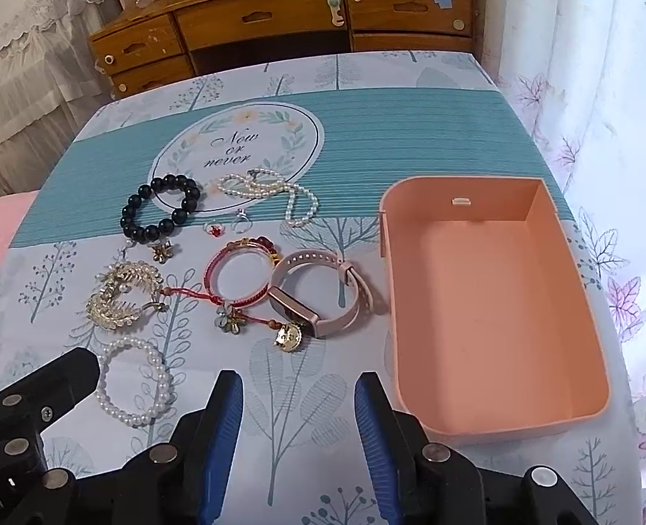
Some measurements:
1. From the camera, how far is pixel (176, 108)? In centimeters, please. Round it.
50 centimeters
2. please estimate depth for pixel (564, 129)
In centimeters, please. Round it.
48 centimeters
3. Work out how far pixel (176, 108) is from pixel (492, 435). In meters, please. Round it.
0.56 meters
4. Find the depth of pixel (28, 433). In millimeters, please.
70 millimeters
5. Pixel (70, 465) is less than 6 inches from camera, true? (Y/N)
N
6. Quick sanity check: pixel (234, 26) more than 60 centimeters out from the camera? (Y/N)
Y
